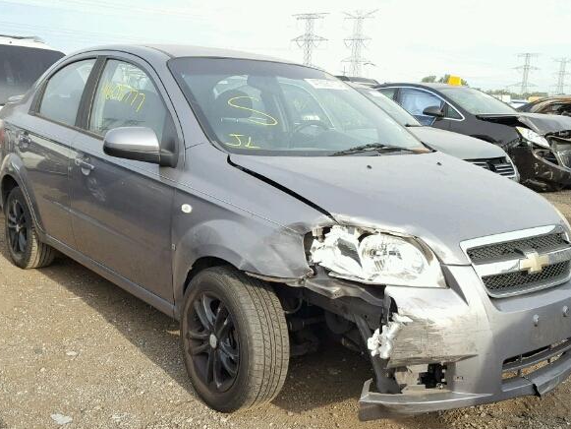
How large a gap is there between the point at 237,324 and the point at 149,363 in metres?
0.99

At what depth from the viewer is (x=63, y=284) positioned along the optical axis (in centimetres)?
470

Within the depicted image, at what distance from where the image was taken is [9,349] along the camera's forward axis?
142 inches

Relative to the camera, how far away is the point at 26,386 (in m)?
3.19

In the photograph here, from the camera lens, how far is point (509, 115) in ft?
30.4

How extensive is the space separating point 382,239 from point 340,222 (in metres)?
0.18

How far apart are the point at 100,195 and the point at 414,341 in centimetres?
213

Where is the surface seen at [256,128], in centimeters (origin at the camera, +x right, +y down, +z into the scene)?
(-16, -46, 336)

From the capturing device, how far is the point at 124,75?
3798 millimetres

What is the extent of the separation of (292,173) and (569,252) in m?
1.33

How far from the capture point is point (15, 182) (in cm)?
489

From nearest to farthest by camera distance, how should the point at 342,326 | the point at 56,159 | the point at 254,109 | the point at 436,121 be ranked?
the point at 342,326 < the point at 254,109 < the point at 56,159 < the point at 436,121

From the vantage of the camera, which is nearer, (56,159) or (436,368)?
(436,368)

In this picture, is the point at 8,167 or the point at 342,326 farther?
the point at 8,167

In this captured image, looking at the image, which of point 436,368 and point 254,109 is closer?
point 436,368

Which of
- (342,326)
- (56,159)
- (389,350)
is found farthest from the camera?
(56,159)

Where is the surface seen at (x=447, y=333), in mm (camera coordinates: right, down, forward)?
(607, 444, 2335)

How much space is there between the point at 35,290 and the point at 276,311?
101 inches

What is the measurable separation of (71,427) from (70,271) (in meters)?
2.36

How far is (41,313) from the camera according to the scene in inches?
163

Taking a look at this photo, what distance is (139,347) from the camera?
144 inches

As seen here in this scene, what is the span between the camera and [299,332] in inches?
118

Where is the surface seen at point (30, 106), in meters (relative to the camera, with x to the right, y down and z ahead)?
(-1.93, -0.82, 4.75)
